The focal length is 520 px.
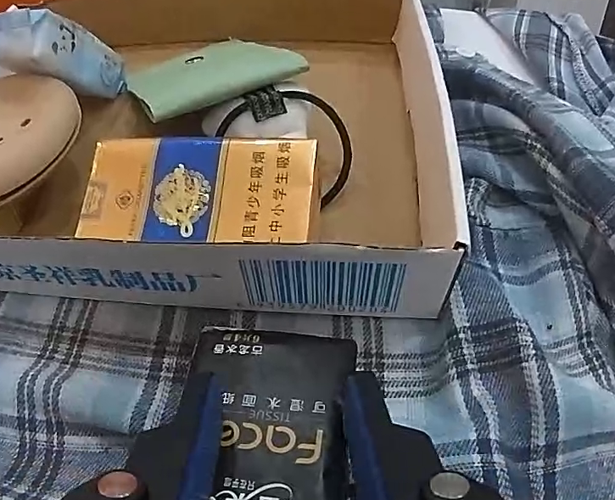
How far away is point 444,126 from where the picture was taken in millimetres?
173

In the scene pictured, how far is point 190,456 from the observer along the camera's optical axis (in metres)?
0.087

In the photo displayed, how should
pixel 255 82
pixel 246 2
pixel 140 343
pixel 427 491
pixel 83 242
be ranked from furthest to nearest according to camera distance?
pixel 246 2 → pixel 255 82 → pixel 140 343 → pixel 83 242 → pixel 427 491

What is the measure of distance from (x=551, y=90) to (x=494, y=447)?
21.4cm

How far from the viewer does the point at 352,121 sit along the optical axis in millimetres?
238

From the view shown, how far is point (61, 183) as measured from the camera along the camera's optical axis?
21.6cm

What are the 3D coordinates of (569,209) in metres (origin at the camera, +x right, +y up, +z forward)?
(0.101, 0.016, 0.182)

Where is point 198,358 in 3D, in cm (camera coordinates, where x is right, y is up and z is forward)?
(-3.1, -3.1, 14.3)

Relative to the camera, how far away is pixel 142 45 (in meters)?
0.285

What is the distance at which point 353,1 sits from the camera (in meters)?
0.261

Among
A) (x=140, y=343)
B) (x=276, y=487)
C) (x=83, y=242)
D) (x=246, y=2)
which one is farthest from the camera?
(x=246, y=2)

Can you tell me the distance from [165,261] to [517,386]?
0.114 meters

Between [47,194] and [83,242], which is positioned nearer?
[83,242]

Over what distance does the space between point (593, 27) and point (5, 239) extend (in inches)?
50.22

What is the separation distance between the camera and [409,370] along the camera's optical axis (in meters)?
0.163

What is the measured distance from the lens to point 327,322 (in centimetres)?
17.4

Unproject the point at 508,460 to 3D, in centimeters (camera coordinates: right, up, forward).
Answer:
(5.8, -6.0, 13.3)

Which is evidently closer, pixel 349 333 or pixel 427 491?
pixel 427 491

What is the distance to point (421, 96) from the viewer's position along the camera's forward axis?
214mm

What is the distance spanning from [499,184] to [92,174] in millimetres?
164

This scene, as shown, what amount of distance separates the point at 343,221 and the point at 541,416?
0.104 m

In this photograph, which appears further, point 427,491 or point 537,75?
point 537,75

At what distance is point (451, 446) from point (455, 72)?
18.0cm
